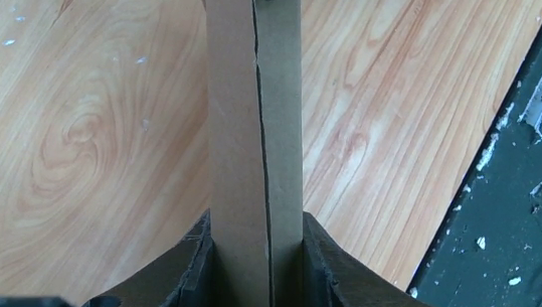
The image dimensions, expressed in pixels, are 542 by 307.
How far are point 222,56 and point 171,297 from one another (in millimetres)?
60

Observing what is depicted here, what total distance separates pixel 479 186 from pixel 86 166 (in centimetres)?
18.5

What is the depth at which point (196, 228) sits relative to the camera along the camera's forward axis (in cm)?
12.3

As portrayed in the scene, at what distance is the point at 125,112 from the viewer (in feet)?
0.616

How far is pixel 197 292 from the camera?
0.085 meters

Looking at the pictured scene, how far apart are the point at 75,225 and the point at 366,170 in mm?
132

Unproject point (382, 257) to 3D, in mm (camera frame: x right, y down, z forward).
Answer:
(53, 49, 206)

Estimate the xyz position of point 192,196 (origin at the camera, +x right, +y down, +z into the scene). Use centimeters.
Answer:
(-3.5, 1.9, 19.1)

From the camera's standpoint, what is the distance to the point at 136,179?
187 mm

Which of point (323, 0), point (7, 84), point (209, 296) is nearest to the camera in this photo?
point (209, 296)

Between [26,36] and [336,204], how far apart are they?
0.504 feet

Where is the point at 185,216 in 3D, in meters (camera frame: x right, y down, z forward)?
(-0.038, 0.028, 0.190)

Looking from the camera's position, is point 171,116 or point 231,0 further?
point 171,116

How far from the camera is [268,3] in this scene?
4.06 inches

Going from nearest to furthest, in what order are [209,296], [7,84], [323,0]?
[209,296] < [7,84] < [323,0]

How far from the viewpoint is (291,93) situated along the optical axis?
4.27 inches

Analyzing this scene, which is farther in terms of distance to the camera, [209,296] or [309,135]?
[309,135]

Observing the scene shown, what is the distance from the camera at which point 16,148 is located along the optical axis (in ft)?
0.586

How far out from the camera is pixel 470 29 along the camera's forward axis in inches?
8.71

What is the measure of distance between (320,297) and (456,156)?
0.157m

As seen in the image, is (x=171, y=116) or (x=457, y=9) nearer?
(x=171, y=116)

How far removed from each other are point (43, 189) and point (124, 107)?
48 mm

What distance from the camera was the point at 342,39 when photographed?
208 mm
